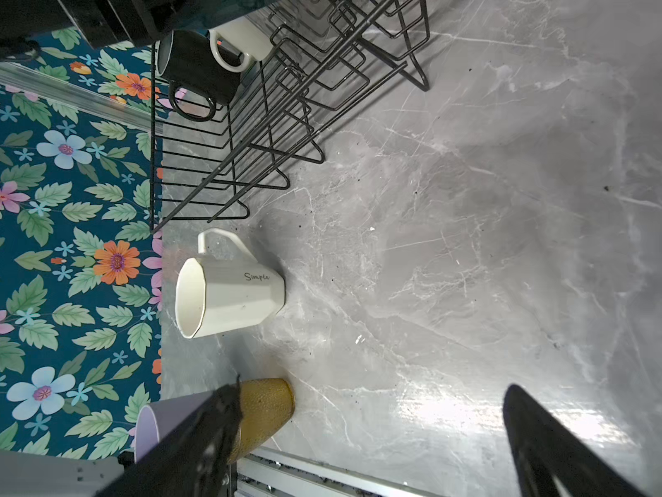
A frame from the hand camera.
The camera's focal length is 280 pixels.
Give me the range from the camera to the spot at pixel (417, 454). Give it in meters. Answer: Maybe 0.249 meters.
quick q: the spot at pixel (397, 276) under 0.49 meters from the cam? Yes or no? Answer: yes
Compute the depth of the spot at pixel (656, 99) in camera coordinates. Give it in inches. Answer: Around 5.7 inches.
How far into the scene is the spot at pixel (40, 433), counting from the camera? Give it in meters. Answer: The depth is 0.641 meters.
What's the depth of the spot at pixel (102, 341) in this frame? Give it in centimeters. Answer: 72.9 centimeters from the camera.
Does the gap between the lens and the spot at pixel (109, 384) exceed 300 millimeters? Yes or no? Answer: yes
